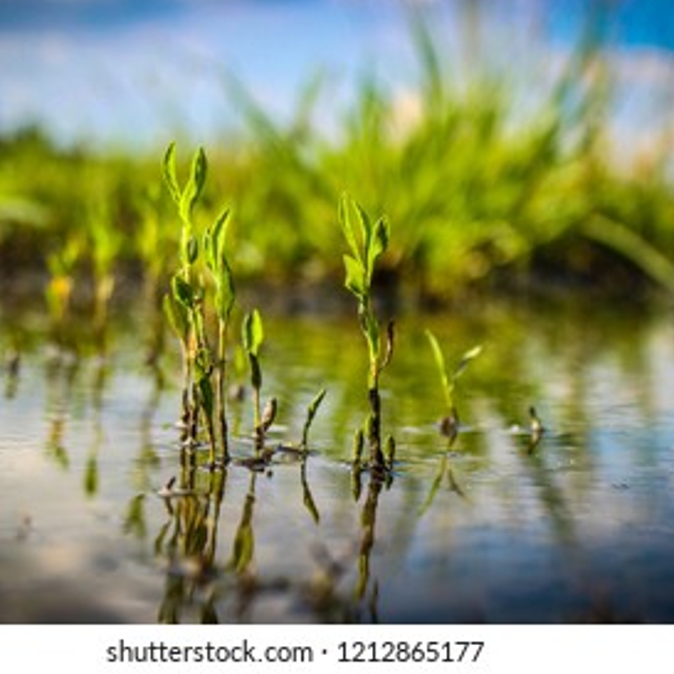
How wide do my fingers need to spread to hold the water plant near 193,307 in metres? 0.026
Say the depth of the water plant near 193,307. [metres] 0.686
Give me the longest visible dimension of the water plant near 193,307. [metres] 0.118
